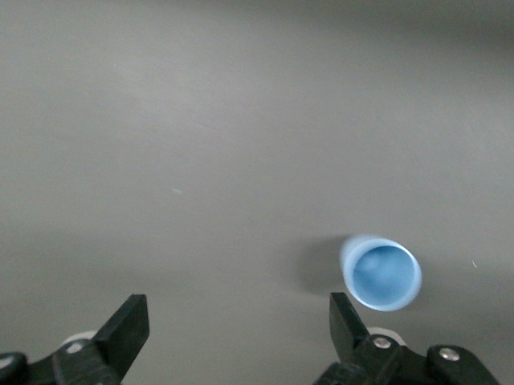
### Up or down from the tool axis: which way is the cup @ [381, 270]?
down

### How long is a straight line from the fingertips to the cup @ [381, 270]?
around 326 millimetres

